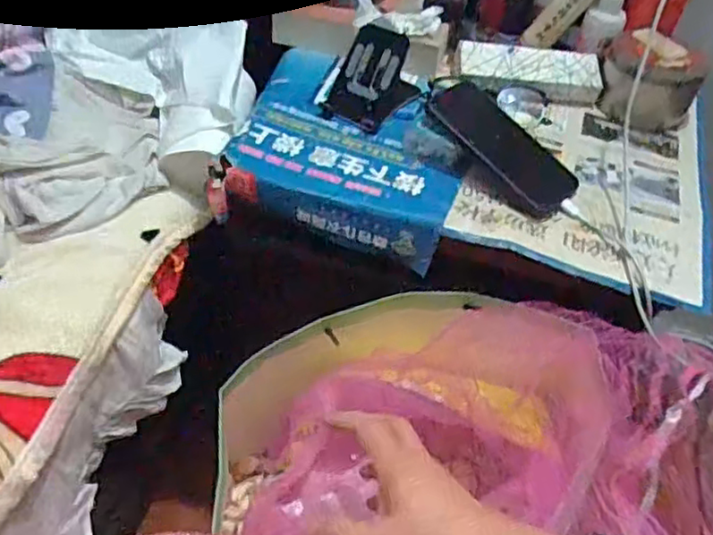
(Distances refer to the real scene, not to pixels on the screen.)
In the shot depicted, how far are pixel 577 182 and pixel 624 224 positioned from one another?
2.52 inches

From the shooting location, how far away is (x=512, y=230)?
61.1 cm

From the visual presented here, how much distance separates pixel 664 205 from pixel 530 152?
0.141m

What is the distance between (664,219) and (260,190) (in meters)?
0.388

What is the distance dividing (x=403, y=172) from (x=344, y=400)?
0.745 ft

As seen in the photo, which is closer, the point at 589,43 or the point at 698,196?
the point at 698,196

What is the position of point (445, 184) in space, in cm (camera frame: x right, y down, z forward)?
(8.6, -8.0, 64.6)

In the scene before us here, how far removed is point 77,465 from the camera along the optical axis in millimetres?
610

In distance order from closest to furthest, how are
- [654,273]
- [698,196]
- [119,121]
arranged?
[654,273]
[698,196]
[119,121]

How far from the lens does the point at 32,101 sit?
2.414ft

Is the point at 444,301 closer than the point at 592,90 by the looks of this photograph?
Yes

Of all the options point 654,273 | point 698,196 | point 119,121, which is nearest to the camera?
point 654,273

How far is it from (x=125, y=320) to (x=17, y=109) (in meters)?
0.265

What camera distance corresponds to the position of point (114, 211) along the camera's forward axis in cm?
67.5

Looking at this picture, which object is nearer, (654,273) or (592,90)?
(654,273)

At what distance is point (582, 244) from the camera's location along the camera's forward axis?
0.614 meters

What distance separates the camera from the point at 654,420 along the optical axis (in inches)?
19.35

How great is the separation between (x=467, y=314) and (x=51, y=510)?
0.410 metres

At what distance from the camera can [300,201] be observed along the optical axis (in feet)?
2.076

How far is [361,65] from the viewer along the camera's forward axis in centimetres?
70.7

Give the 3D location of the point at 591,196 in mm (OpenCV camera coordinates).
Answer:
(227, -69, 647)

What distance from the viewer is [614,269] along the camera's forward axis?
23.38 inches

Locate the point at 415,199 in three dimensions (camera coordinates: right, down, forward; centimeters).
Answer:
(5.6, -6.4, 63.3)
